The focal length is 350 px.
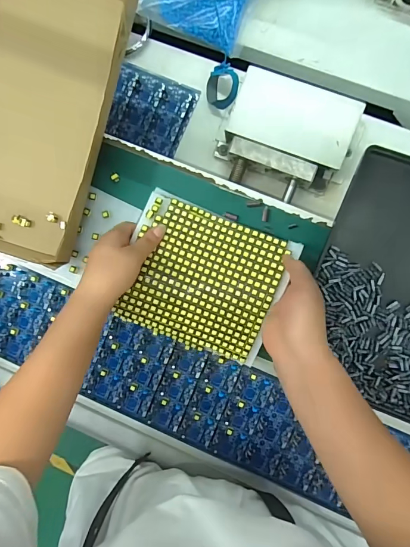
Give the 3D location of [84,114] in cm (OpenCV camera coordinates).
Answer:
(-17.5, -23.2, 51.0)

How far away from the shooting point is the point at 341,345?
0.436 m

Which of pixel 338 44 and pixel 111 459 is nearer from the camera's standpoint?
pixel 111 459

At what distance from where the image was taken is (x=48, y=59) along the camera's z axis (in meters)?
0.488

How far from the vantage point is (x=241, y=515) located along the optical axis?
30.9 centimetres

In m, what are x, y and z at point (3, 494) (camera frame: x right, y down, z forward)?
(-0.160, 0.176, 0.278)

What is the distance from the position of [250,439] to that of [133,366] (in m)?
0.194

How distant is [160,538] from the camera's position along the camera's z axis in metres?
0.267

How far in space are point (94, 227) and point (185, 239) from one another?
13.7 cm

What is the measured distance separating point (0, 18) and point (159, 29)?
0.242 meters

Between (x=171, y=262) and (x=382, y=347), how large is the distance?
28.3 centimetres

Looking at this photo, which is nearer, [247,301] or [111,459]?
[247,301]

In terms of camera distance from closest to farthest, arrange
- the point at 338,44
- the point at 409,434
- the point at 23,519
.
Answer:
the point at 23,519, the point at 409,434, the point at 338,44

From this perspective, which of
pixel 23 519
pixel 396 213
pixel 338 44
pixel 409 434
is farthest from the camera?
pixel 338 44

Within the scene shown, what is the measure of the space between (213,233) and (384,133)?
0.347m

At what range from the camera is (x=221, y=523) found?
0.960 feet

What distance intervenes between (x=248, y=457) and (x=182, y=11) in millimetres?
688

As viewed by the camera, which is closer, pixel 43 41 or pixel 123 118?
pixel 43 41

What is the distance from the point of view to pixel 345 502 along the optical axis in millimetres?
324

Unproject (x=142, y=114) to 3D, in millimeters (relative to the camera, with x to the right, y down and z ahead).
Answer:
(-103, -264, 580)

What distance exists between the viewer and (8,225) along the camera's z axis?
0.467 meters

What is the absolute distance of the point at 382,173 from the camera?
385 millimetres

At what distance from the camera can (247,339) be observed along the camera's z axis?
438 mm
